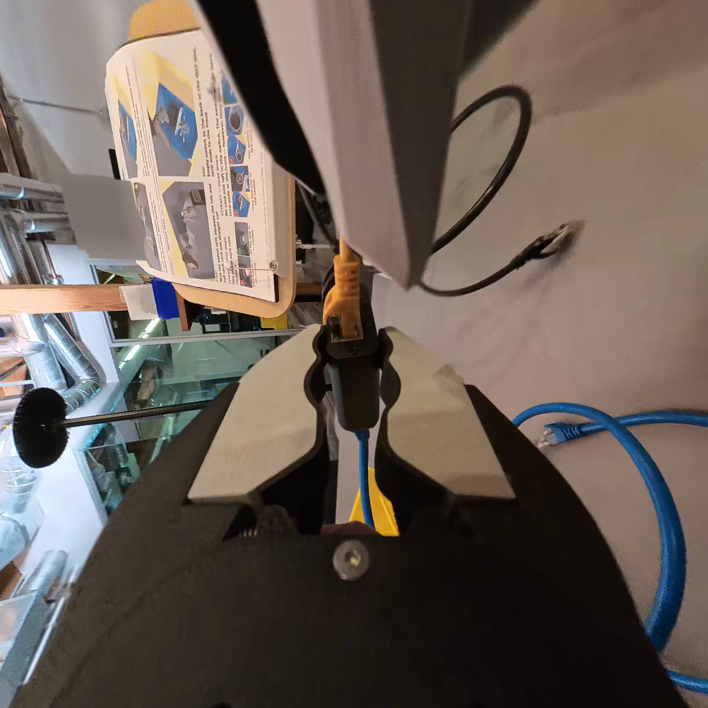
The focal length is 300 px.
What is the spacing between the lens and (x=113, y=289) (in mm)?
2300

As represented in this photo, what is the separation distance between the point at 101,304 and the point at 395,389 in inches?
118.31

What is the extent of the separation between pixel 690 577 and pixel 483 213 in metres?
0.287

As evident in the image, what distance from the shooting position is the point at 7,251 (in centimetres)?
221.0

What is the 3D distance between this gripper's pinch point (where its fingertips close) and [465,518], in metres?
0.097

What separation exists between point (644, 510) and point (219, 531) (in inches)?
9.78

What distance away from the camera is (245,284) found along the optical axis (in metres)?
0.413

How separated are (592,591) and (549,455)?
0.228 meters

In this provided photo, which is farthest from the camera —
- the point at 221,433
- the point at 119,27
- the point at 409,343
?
the point at 119,27

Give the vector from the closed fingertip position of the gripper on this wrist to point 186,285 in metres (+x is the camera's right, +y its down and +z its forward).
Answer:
(-0.260, -0.096, 0.318)

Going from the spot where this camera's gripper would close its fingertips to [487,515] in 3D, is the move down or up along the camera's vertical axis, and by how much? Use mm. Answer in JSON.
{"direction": "down", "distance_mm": 43}

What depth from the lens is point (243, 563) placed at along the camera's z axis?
0.159ft

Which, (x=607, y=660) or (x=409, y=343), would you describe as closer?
(x=607, y=660)

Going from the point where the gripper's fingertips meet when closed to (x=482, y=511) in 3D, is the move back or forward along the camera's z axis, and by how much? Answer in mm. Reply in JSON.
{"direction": "back", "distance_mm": 83}

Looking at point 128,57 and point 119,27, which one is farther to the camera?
point 119,27

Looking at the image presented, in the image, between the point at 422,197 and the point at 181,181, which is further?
the point at 181,181

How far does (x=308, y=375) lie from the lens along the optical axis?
96mm

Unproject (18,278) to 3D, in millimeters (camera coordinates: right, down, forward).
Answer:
(-2583, -581, 2288)

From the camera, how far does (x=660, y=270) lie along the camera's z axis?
16.5cm

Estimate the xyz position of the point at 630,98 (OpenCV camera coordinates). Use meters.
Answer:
(0.159, -0.147, 0.171)

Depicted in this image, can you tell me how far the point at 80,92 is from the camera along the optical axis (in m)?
3.137

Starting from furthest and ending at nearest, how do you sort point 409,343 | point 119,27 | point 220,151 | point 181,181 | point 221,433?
point 119,27
point 181,181
point 220,151
point 409,343
point 221,433

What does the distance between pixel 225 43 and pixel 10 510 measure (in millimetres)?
3910

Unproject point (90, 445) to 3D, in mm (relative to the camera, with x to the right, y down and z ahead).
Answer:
(-2943, 1023, 3318)

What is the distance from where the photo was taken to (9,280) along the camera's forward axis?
2.254m

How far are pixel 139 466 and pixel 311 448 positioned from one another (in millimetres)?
6319

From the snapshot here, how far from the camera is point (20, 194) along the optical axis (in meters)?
2.388
